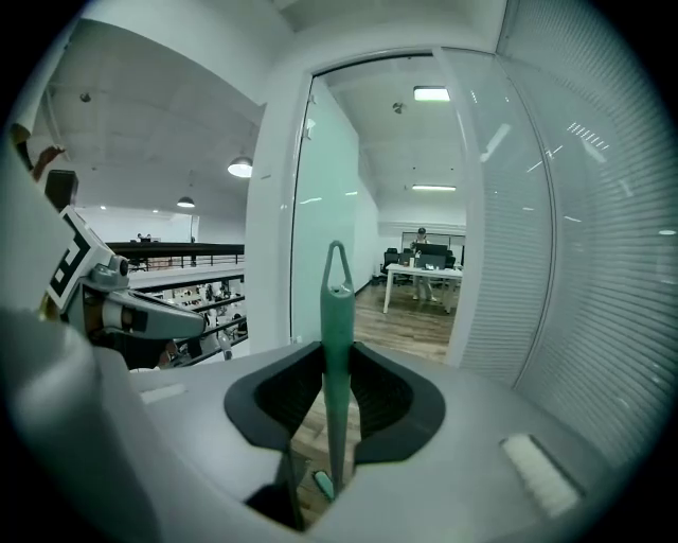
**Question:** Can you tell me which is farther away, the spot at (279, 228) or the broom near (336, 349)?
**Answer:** the spot at (279, 228)

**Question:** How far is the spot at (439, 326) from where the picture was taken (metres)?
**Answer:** 2.011 metres

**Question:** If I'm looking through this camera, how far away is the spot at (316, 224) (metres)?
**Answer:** 1.063 metres

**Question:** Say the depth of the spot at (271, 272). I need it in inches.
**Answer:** 35.6 inches

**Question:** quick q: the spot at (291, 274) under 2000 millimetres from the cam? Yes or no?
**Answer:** yes

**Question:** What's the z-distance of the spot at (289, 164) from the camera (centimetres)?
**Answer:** 82.5 centimetres

